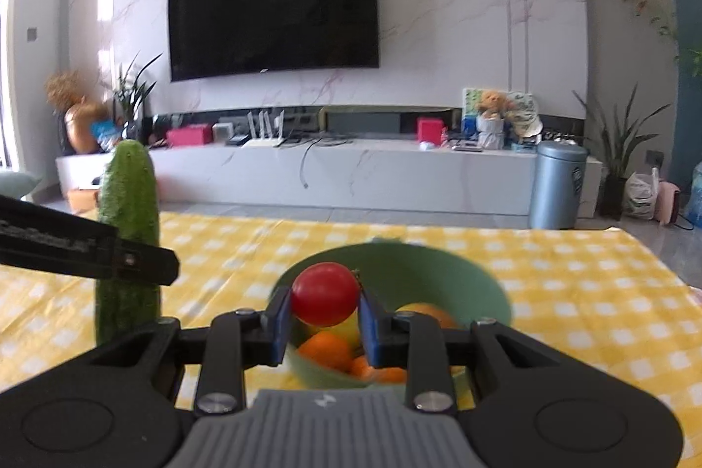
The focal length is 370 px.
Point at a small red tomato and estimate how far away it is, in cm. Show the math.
Pixel: (324, 294)
Edges: (325, 262), (325, 327)
Size in pixels = 327 - 262 = 65 px
Actual size ≈ 2.5 cm
Distance from the camera = focal length × actual size / size in pixels = 370 × 2.5 / 65 = 14.2 cm
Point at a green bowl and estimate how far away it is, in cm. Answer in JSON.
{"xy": [401, 273], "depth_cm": 36.4}
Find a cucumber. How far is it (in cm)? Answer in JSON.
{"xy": [128, 194], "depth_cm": 16.9}
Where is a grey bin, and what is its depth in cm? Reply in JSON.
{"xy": [559, 163], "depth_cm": 133.5}
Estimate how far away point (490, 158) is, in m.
1.614
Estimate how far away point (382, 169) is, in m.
1.738
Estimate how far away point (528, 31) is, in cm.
157.7
